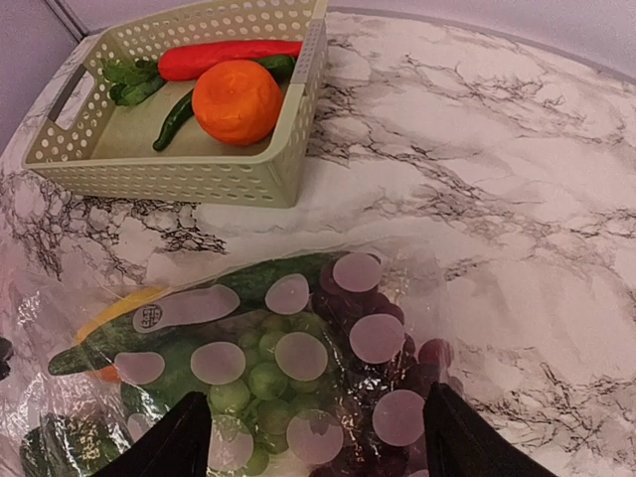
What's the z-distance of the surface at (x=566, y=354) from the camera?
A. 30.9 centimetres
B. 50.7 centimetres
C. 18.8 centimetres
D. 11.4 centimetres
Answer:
C. 18.8 centimetres
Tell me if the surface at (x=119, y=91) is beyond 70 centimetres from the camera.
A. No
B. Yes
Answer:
A. No
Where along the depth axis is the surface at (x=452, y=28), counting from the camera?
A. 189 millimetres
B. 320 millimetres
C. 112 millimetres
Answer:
B. 320 millimetres
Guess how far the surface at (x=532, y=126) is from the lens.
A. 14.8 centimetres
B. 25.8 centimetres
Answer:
B. 25.8 centimetres
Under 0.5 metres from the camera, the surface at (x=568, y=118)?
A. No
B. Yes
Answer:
B. Yes
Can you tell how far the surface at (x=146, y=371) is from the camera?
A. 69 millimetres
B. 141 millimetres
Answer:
B. 141 millimetres
